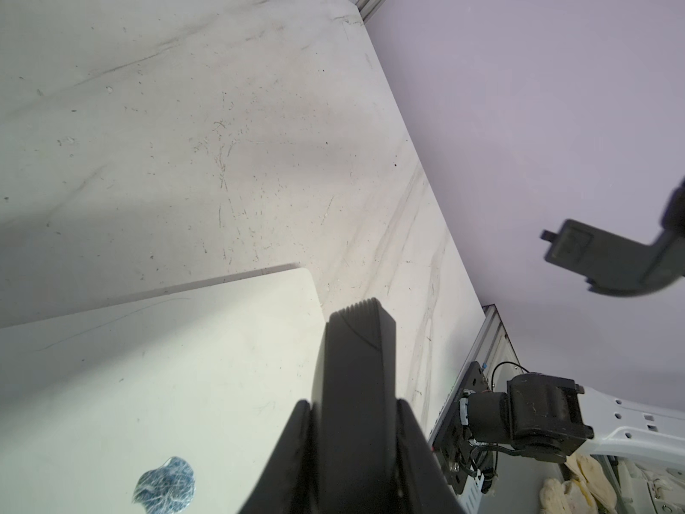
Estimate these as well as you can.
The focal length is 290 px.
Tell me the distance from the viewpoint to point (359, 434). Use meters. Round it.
0.07 m
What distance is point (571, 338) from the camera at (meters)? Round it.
0.61 m
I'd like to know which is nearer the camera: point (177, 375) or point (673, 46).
Point (177, 375)
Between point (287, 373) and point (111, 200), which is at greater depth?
Point (287, 373)
